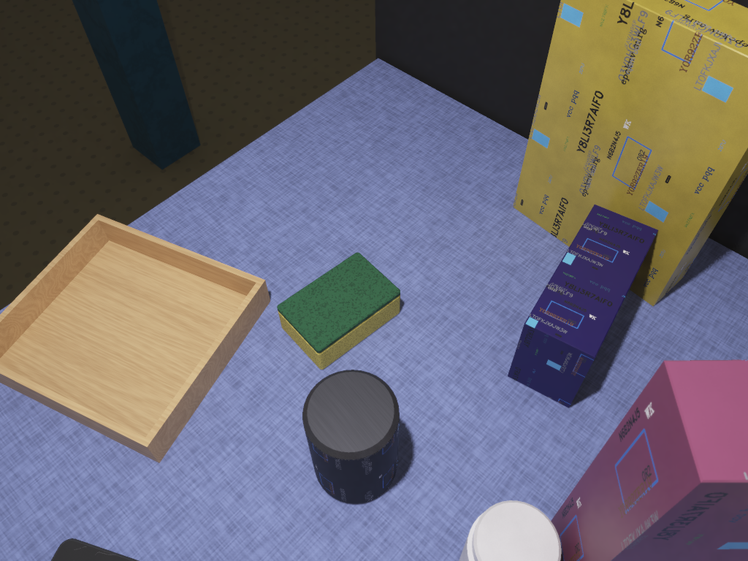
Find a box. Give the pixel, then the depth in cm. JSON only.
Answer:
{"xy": [580, 304], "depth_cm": 56.0}

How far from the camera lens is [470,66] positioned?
83.1 centimetres

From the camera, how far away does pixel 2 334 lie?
63.7 cm

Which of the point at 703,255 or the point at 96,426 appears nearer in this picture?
the point at 96,426

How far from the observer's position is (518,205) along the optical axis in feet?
2.456

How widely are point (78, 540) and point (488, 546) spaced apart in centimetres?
33.9

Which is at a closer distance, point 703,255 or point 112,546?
point 112,546

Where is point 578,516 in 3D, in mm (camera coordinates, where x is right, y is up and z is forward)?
(134, -155, 425)

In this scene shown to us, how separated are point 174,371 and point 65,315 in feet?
0.469

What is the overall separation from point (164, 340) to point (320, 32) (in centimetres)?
203.8

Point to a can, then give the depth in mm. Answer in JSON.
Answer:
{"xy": [353, 434], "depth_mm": 479}

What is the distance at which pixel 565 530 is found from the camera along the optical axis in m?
0.456

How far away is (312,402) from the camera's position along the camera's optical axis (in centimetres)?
49.5

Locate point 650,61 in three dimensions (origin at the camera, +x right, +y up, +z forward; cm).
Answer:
(22.2, 17.5, 51.9)

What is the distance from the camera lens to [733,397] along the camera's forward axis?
28.1cm

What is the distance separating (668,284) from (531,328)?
0.197 m

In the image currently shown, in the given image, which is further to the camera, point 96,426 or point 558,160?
point 558,160

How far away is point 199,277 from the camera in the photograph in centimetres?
70.1

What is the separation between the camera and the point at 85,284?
2.290 ft
